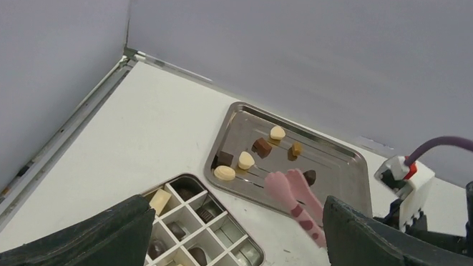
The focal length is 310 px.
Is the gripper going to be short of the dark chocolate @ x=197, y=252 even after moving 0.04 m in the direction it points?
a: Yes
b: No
a: Yes
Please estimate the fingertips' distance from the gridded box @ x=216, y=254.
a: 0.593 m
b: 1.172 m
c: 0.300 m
c: 0.300 m
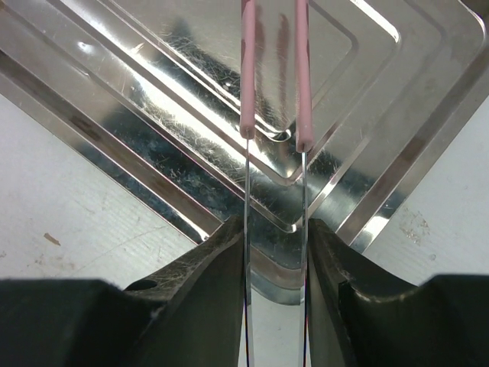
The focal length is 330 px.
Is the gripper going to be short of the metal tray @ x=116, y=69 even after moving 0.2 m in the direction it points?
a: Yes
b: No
b: No
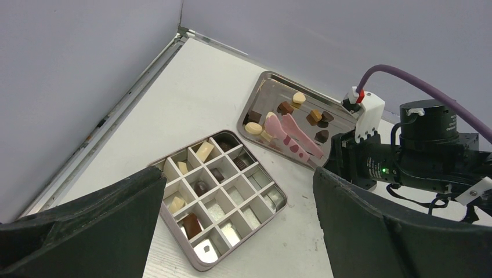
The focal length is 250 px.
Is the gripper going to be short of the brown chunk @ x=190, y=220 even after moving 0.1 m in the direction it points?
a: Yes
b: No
b: No
